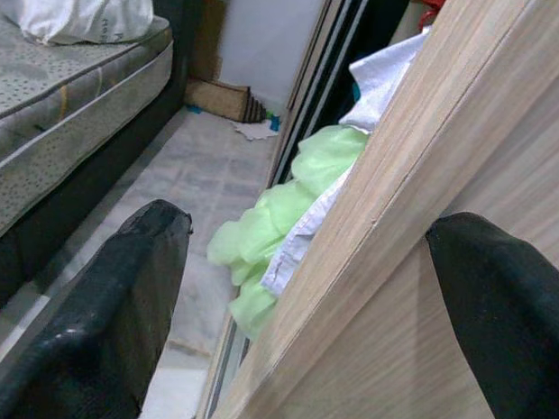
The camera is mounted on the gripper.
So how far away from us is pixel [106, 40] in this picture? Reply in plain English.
The photo places pixel [106, 40] at a depth of 96.3 cm.
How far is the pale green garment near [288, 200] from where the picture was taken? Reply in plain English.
Measured from the camera, the pale green garment near [288, 200] is 64.1 cm away.
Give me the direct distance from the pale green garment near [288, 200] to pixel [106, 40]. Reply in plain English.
The straight-line distance between the pale green garment near [288, 200] and pixel [106, 40] is 72.1 cm.
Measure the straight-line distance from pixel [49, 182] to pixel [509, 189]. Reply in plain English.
A straight line from pixel [49, 182] to pixel [509, 189] would be 90.2 cm long.
